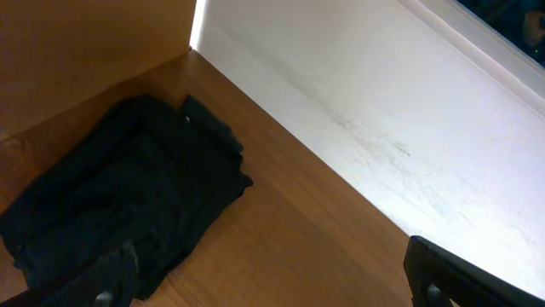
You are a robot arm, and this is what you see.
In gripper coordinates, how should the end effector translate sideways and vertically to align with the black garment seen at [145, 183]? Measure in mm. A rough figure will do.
196 mm left / 155 mm down
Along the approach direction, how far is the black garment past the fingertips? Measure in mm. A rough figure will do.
289 mm
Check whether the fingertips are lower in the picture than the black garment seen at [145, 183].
yes
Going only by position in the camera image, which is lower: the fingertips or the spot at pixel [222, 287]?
the spot at pixel [222, 287]
